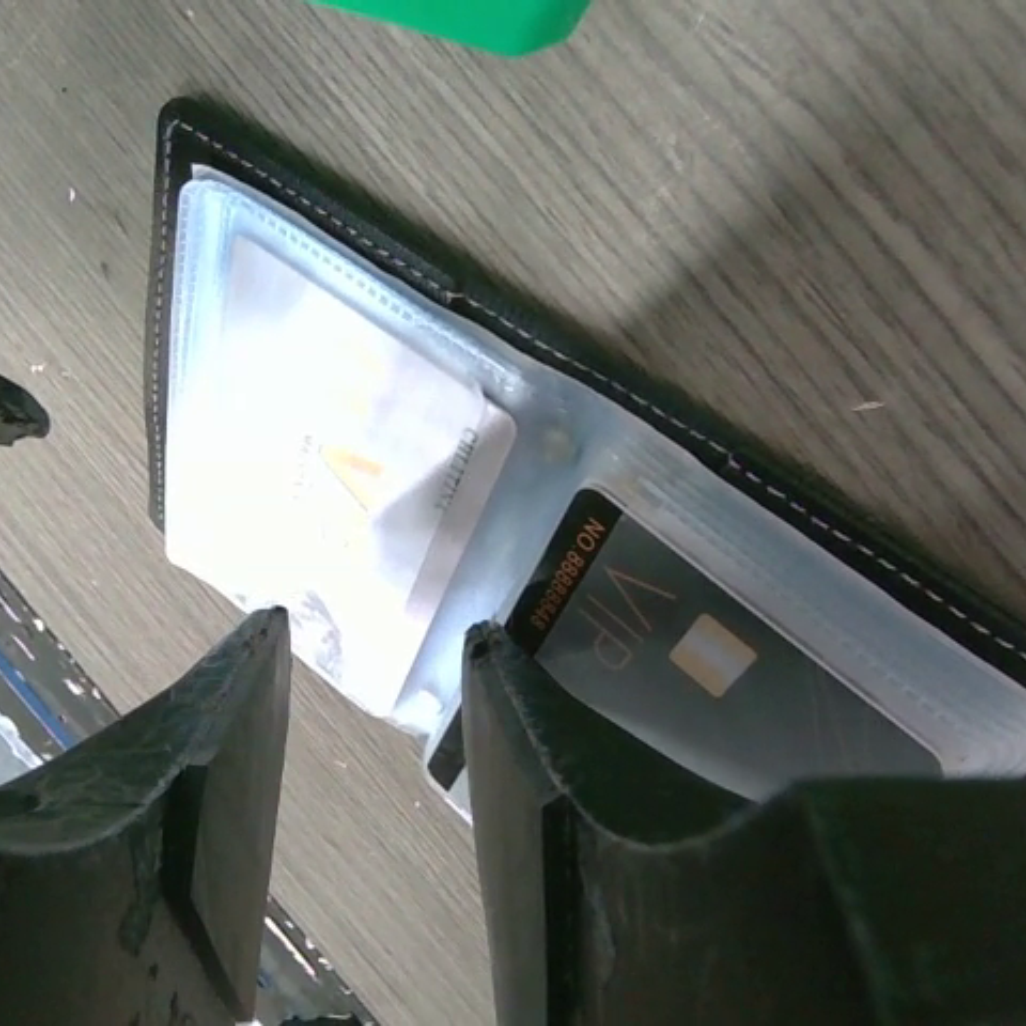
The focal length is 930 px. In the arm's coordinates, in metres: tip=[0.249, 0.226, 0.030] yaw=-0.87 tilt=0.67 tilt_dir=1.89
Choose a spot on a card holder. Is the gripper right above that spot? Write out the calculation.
Card holder: at (210, 144)
Going straight down, the gripper lands at: (418, 592)
Offset right in the picture ≈ -0.044 m
Offset up in the picture ≈ 0.066 m
Picture right, in the arm's axes = (cos(yaw), sin(yaw)) = (cos(-0.87), sin(-0.87)) = (0.645, -0.764)
Picture up, in the arm's axes = (-sin(yaw), cos(yaw)) = (0.764, 0.645)
Move = offset right · picture right + offset up · picture up = -0.044 · (0.645, -0.764) + 0.066 · (0.764, 0.645) = (0.022, 0.076) m
New position = tip + move = (0.249, 0.226) + (0.022, 0.076) = (0.271, 0.302) m
Distance to move = √(0.022² + 0.076²) = 0.079 m
Lined up (within 0.02 m)? 0.079 ≥ 0.02, so no
